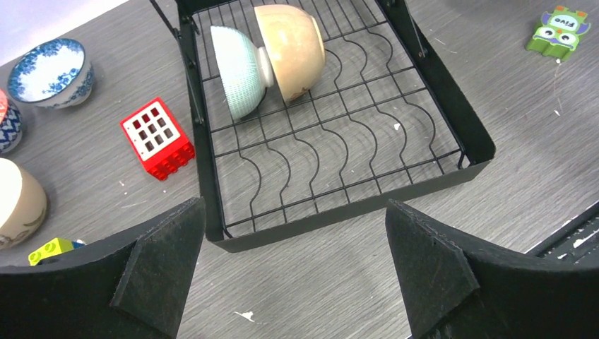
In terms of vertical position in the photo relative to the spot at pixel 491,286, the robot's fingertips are further up.
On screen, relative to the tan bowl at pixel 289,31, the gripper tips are lower.
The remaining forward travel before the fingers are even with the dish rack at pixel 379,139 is 19.0 centimetres.
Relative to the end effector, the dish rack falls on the right.
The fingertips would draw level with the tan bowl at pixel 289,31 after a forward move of 23.7 centimetres.
